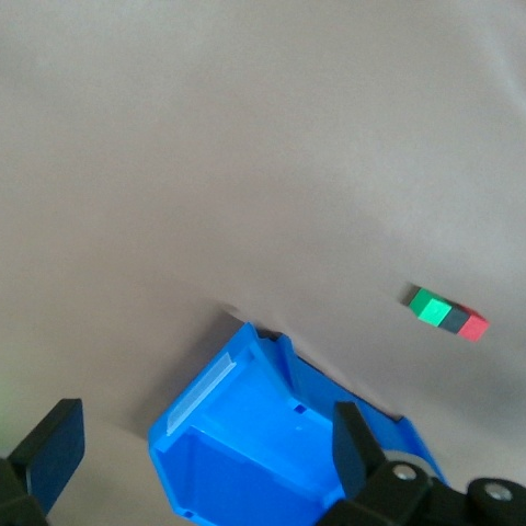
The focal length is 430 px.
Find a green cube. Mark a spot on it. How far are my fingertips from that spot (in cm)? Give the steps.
Where the fingertips would meet: at (208, 428), depth: about 16.4 cm
Green cube: at (431, 307), depth: about 53.6 cm
Ahead = object depth - fingertip depth = 53.6 - 16.4 = 37.2 cm
Right of the fingertips: about 25.8 cm
Down from the fingertips: about -1.2 cm
Distance = sqrt(ahead^2 + right^2 + down^2) = sqrt(37.2^2 + 25.8^2 + (-1.2)^2) = 45.3 cm
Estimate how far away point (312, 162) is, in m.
0.507
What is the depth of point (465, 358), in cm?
60.0
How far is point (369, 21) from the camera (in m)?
0.451
